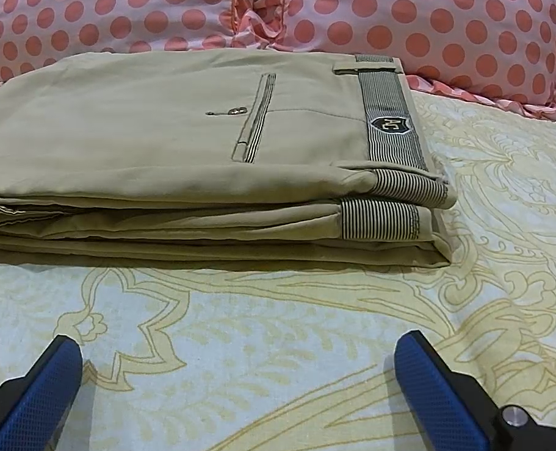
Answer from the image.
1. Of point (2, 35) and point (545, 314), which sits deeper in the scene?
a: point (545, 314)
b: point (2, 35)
b
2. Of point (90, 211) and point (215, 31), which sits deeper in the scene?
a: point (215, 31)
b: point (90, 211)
a
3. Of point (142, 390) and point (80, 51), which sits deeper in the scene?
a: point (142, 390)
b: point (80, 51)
b
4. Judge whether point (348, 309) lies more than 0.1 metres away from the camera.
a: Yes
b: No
a
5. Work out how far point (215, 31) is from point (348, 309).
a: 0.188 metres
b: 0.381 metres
b
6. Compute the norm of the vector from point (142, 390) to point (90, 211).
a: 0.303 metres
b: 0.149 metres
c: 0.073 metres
c
